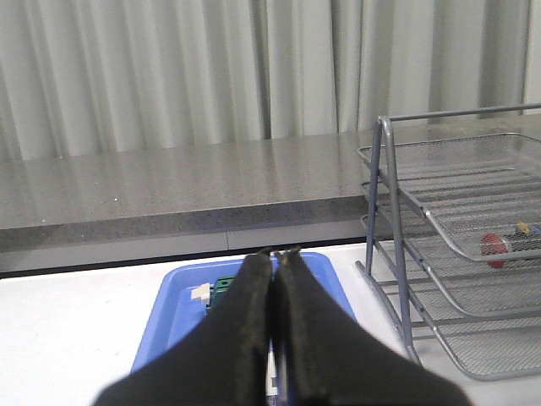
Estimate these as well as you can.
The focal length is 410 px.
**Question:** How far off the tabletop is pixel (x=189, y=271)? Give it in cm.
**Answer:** 2.6 cm

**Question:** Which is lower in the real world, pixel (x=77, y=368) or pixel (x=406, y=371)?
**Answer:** pixel (x=77, y=368)

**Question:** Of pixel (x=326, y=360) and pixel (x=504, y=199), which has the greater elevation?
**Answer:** pixel (x=326, y=360)

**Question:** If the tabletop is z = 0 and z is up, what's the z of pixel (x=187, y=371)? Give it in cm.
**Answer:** 31.1 cm

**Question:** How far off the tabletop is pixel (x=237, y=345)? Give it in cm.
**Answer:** 30.9 cm

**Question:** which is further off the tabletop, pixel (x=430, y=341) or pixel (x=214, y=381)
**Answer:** pixel (x=214, y=381)

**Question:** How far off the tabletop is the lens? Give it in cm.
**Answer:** 35.7 cm

